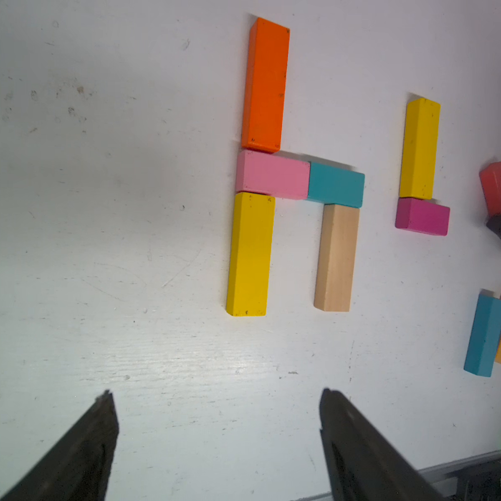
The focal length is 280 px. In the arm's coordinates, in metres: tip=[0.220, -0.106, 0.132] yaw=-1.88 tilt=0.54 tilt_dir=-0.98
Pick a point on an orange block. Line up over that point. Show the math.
Orange block: at (268, 53)
Going straight down, the gripper lands at: (167, 310)
Error right in the image: about 0.075 m
Error up in the image: about 0.180 m
Image right, in the arm's axes = (cos(yaw), sin(yaw)) = (cos(-1.88), sin(-1.88)) = (-0.304, -0.953)
Image up, in the arm's axes = (-sin(yaw), cos(yaw)) = (0.953, -0.304)
Move = error right * image right + error up * image up = 0.075 * (-0.304, -0.953) + 0.180 * (0.953, -0.304) = (0.149, -0.126) m
Target = tip + move = (0.220, -0.106) + (0.149, -0.126) = (0.369, -0.232) m
Distance to move = sqrt(0.149^2 + (-0.126)^2) = 0.195 m
Lined up to begin with (within 0.02 m)? 0.195 >= 0.02, so no
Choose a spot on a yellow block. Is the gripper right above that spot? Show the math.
Yellow block: at (254, 207)
Going straight down, the gripper lands at: (167, 310)
Error right in the image: about 0.064 m
Error up in the image: about 0.072 m
Image right, in the arm's axes = (cos(yaw), sin(yaw)) = (cos(-1.88), sin(-1.88)) = (-0.304, -0.953)
Image up, in the arm's axes = (-sin(yaw), cos(yaw)) = (0.953, -0.304)
Move = error right * image right + error up * image up = 0.064 * (-0.304, -0.953) + 0.072 * (0.953, -0.304) = (0.049, -0.083) m
Target = tip + move = (0.220, -0.106) + (0.049, -0.083) = (0.269, -0.189) m
Distance to move = sqrt(0.049^2 + (-0.083)^2) = 0.096 m
Lined up (within 0.02 m)? 0.096 >= 0.02, so no
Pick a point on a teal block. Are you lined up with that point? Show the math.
Teal block: at (335, 185)
Going straight down, the gripper lands at: (167, 310)
Error right in the image: about 0.140 m
Error up in the image: about 0.092 m
Image right, in the arm's axes = (cos(yaw), sin(yaw)) = (cos(-1.88), sin(-1.88)) = (-0.304, -0.953)
Image up, in the arm's axes = (-sin(yaw), cos(yaw)) = (0.953, -0.304)
Move = error right * image right + error up * image up = 0.140 * (-0.304, -0.953) + 0.092 * (0.953, -0.304) = (0.045, -0.161) m
Target = tip + move = (0.220, -0.106) + (0.045, -0.161) = (0.265, -0.267) m
Distance to move = sqrt(0.045^2 + (-0.161)^2) = 0.167 m
Lined up (within 0.02 m)? 0.167 >= 0.02, so no
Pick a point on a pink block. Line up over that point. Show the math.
Pink block: at (268, 174)
Going straight down, the gripper lands at: (167, 310)
Error right in the image: about 0.075 m
Error up in the image: about 0.095 m
Image right, in the arm's axes = (cos(yaw), sin(yaw)) = (cos(-1.88), sin(-1.88)) = (-0.304, -0.953)
Image up, in the arm's axes = (-sin(yaw), cos(yaw)) = (0.953, -0.304)
Move = error right * image right + error up * image up = 0.075 * (-0.304, -0.953) + 0.095 * (0.953, -0.304) = (0.068, -0.100) m
Target = tip + move = (0.220, -0.106) + (0.068, -0.100) = (0.288, -0.206) m
Distance to move = sqrt(0.068^2 + (-0.100)^2) = 0.121 m
Lined up to begin with (within 0.02 m)? 0.121 >= 0.02, so no
